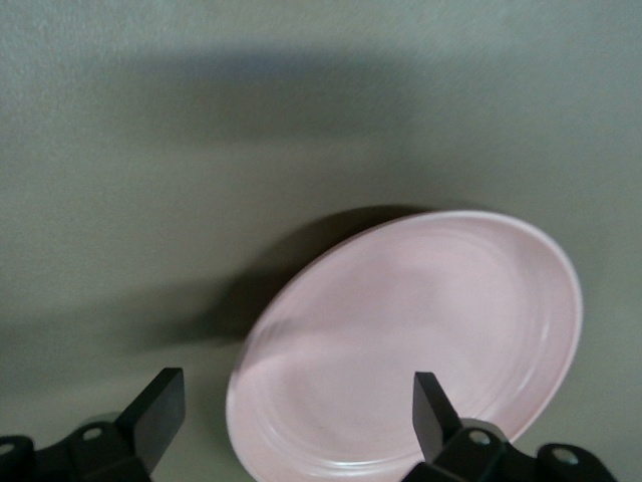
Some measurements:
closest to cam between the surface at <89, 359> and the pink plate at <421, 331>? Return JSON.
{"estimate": "surface at <89, 359>"}
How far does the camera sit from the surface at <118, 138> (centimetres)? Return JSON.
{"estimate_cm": 14.4}
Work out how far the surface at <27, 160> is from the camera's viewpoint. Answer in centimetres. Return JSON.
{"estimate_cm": 13.9}
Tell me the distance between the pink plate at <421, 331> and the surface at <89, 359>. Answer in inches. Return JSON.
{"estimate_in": 6.7}
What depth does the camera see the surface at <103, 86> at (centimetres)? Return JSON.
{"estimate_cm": 13.6}
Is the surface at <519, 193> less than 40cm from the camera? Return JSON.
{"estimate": true}
